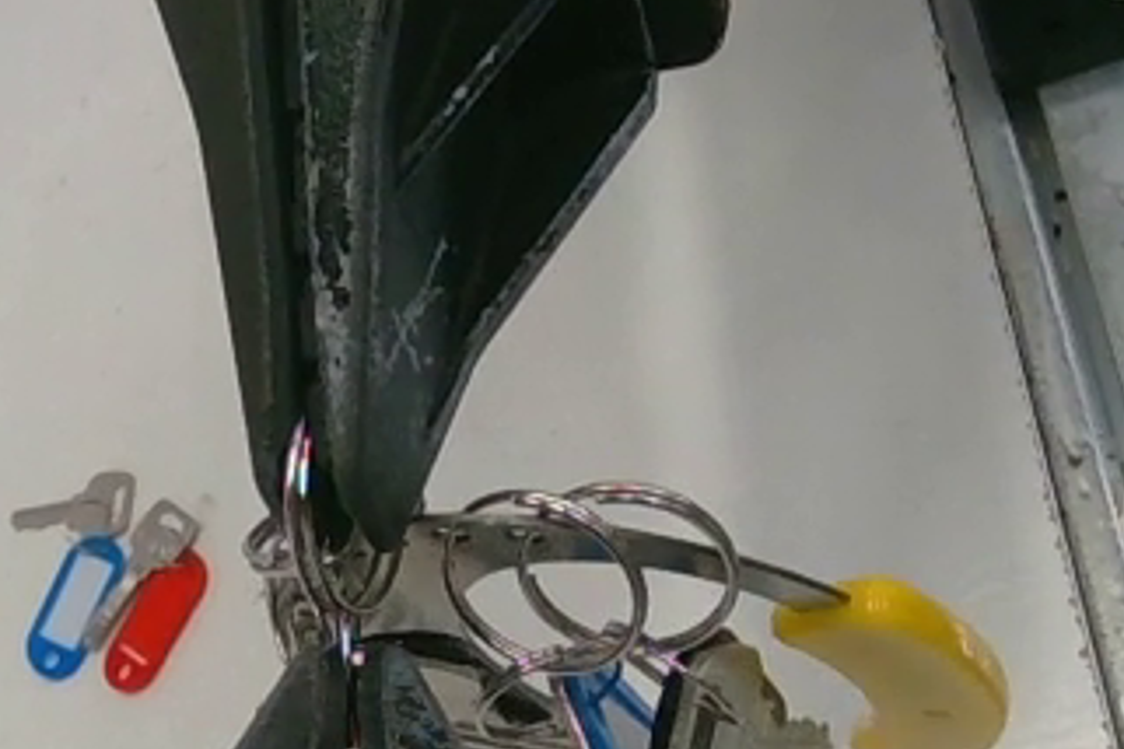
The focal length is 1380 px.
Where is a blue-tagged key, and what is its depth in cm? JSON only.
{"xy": [92, 568], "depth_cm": 44.5}
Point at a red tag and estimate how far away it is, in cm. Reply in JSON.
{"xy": [155, 621], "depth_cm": 42.5}
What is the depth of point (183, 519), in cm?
43.5
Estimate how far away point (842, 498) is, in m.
0.333
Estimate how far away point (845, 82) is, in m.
0.375
